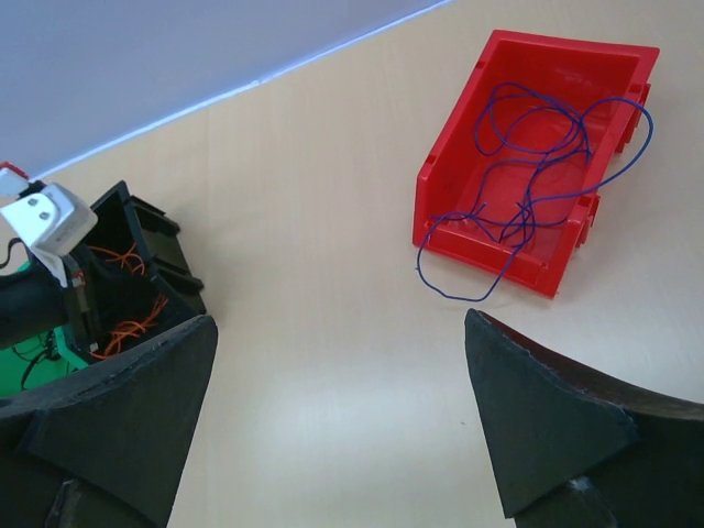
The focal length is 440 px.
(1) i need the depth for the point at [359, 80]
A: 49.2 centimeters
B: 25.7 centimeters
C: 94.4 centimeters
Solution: A
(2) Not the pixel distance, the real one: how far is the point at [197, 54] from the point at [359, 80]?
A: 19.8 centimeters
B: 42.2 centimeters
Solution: A
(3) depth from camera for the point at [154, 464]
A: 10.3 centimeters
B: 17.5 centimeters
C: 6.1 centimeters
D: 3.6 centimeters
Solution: A
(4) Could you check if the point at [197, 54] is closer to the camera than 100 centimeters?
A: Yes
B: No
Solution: A
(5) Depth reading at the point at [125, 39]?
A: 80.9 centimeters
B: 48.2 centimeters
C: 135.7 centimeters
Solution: B
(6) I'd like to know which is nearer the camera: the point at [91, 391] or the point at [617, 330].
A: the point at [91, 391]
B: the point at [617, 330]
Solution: A
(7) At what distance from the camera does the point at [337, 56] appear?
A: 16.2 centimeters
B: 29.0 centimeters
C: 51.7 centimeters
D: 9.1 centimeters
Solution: C
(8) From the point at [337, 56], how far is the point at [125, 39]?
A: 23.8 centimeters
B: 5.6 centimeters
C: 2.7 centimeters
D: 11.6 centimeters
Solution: A
